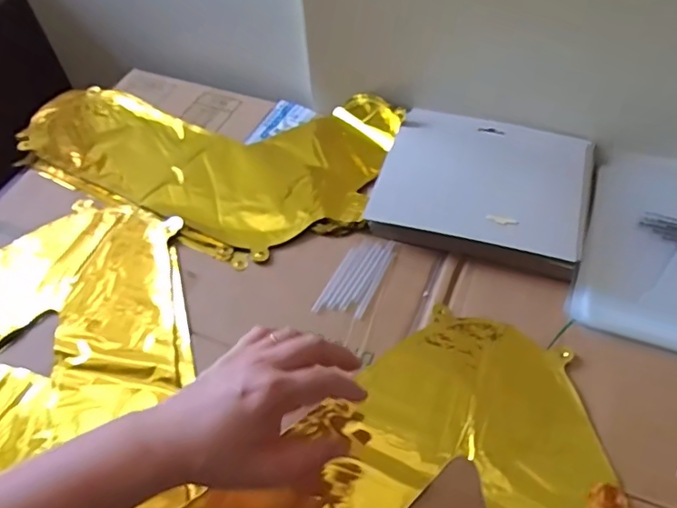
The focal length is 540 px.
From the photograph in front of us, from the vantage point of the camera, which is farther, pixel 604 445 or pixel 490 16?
pixel 490 16

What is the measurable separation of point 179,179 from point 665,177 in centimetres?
51.2

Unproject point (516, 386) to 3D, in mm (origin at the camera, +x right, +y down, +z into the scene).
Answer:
(144, 108, 421)

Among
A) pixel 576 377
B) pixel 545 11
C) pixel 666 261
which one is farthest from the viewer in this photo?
pixel 545 11

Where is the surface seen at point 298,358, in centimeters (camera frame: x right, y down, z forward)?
(-2.5, 6.8, 34.1)

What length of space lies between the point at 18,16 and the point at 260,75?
21.92 inches

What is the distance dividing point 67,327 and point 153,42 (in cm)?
79.9

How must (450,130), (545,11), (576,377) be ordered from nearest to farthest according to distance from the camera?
(576,377), (450,130), (545,11)

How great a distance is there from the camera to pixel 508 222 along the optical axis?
0.496 m

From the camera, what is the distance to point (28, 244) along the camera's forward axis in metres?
0.551

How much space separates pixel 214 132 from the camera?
666 millimetres

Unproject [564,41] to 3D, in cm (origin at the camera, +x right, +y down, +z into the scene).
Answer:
(27.7, -25.5, 67.9)

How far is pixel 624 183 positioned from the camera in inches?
21.71

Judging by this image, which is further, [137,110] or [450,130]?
[137,110]

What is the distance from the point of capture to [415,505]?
370 mm

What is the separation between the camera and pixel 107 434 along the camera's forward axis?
302 millimetres

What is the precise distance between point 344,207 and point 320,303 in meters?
0.117

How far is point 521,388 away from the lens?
419mm

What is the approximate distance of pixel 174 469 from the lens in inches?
11.62

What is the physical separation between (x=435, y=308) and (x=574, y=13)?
17.12 inches

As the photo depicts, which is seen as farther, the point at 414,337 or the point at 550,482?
the point at 414,337

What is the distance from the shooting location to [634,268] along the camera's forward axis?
48.9cm

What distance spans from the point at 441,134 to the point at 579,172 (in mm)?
145
